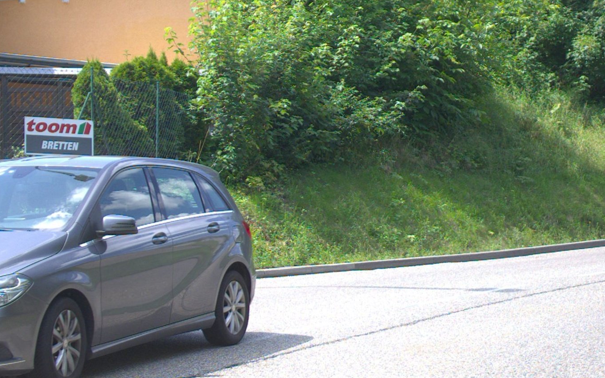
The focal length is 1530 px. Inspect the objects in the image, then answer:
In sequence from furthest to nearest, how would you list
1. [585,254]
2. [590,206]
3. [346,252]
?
[590,206]
[585,254]
[346,252]

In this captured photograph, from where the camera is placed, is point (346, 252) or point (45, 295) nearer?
point (45, 295)

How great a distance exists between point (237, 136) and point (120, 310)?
41.9 feet

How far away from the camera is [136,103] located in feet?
74.8

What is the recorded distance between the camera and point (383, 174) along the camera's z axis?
26.3 m

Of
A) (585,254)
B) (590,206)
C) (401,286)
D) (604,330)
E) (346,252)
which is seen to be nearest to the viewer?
(604,330)

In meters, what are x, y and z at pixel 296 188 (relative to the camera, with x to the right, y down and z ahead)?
(-0.10, -0.01, 24.06)

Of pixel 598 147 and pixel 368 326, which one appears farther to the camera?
pixel 598 147

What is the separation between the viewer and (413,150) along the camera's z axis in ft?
91.3

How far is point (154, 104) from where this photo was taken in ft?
74.9

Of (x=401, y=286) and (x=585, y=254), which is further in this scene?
(x=585, y=254)

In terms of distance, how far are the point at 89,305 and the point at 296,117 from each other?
42.8ft

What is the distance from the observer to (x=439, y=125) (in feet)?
93.5

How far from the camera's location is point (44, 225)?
10.9m

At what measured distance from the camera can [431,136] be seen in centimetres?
2839

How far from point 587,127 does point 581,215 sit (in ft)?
16.1

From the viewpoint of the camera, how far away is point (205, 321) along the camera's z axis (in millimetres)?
12028

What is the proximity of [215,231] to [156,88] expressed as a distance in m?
11.1

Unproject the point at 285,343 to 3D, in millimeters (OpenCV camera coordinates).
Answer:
(-144, 1285, 12752)

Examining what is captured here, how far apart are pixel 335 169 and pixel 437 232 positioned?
199 cm

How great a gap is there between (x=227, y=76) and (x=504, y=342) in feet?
38.5

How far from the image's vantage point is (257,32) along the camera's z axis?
24.1m

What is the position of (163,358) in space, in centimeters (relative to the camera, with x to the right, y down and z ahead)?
(-107, 129, 1174)
